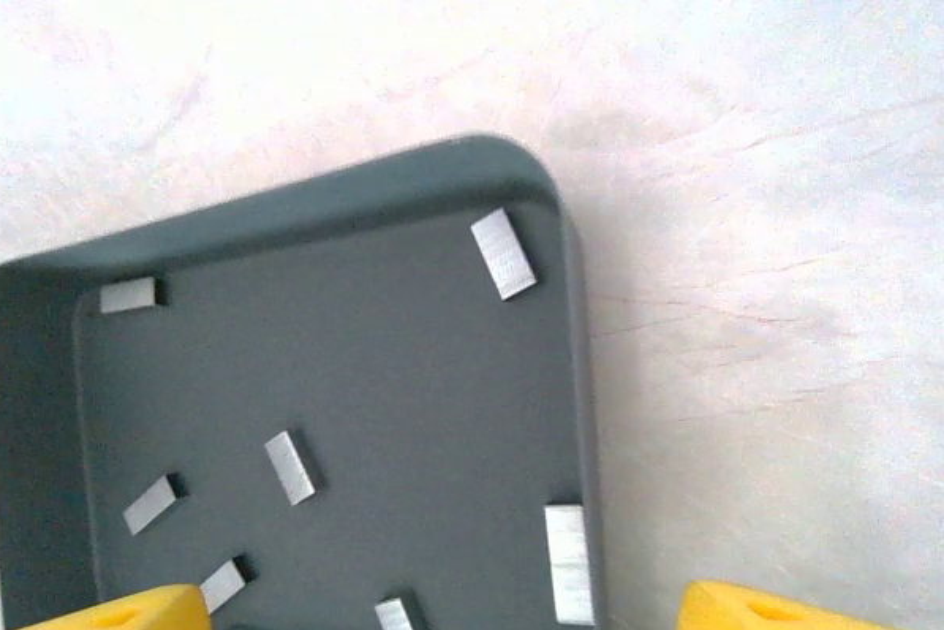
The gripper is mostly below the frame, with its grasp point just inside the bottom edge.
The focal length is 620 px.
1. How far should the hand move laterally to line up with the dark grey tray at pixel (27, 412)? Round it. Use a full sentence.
The lateral move that lines the hand up with the dark grey tray at pixel (27, 412) is 19 centimeters left.
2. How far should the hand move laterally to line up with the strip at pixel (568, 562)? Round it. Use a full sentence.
The lateral move that lines the hand up with the strip at pixel (568, 562) is 4 centimeters right.
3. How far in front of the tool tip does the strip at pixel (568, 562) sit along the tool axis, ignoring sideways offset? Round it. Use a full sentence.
Projected onto the approach axis, the distance from the fingertips to the strip at pixel (568, 562) comes to 8 centimeters.
